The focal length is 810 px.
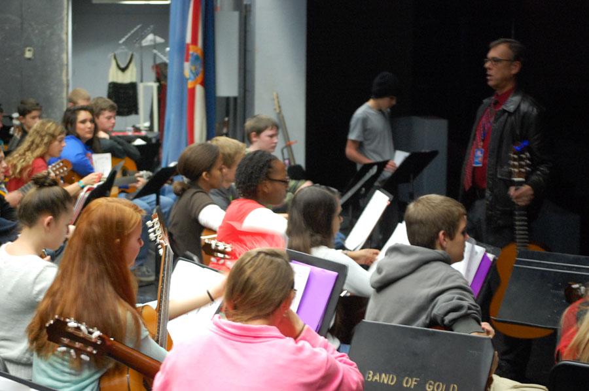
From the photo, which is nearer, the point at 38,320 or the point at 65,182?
the point at 38,320

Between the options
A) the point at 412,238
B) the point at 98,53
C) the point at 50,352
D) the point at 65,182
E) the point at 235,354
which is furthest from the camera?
the point at 98,53

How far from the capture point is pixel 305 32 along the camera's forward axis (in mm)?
8398

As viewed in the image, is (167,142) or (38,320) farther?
(167,142)

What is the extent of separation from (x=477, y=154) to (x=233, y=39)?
13.3ft

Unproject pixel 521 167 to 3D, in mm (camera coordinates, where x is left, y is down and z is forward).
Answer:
(-1380, -173, 4949)

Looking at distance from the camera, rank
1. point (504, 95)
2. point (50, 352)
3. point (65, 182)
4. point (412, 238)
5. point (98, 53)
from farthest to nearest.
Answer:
point (98, 53) > point (65, 182) > point (504, 95) > point (412, 238) > point (50, 352)

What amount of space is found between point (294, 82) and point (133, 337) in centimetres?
617

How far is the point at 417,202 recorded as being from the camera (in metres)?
3.23

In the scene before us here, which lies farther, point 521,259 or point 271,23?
point 271,23

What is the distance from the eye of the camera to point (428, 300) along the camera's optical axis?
2869mm

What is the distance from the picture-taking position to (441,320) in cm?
280

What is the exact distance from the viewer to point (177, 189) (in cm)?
486

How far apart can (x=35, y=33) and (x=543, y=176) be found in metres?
9.86

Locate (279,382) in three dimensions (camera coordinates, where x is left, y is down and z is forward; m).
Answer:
(0.04, 0.48, 2.08)

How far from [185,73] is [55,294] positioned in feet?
19.4

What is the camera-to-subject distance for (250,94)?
893 cm

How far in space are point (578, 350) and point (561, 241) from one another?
3815 millimetres

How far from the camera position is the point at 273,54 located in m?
8.41

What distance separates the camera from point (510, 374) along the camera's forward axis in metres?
4.74

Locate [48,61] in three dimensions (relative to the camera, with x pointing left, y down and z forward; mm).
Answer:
(3855, -2110, 12758)

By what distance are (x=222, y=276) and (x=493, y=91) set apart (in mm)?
5021

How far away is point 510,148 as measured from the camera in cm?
506
